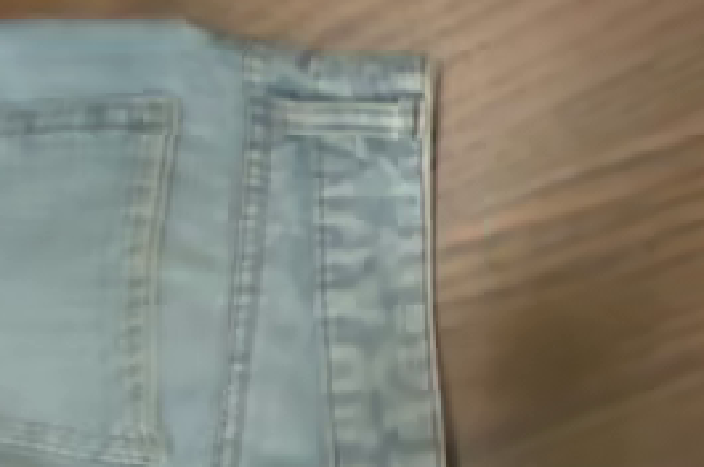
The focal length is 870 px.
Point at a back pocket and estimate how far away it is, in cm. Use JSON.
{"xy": [14, 248], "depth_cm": 33.4}
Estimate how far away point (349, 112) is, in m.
0.307
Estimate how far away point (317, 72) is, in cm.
30.9
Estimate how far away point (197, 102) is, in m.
0.318
